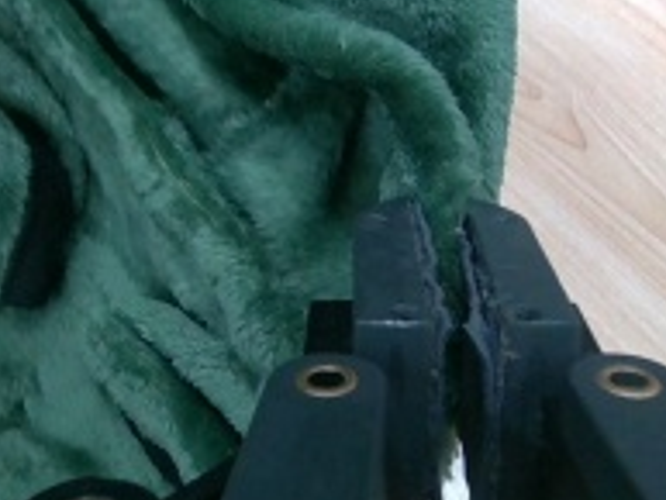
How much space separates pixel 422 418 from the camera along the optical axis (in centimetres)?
7.7

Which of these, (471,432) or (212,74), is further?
(212,74)

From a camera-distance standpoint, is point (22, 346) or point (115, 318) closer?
point (115, 318)

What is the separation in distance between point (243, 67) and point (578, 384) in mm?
75

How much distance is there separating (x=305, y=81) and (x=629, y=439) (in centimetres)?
7.2

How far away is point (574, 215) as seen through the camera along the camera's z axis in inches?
9.76

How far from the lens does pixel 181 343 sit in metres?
0.113

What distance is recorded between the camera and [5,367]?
0.536 ft

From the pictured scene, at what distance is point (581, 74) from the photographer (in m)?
0.271

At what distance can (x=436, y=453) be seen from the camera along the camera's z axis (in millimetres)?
80

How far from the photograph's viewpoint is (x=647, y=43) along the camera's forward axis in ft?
0.909

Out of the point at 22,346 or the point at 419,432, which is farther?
the point at 22,346

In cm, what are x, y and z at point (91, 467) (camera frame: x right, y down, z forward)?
(-4.5, 4.1, 14.6)

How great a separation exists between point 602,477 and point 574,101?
0.748ft

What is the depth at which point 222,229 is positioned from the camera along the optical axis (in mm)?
108

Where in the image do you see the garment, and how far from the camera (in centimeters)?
(122, 177), 11.6 centimeters

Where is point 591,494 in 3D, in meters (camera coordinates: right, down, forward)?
(0.022, 0.020, 0.062)

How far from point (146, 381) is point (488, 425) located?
0.199ft
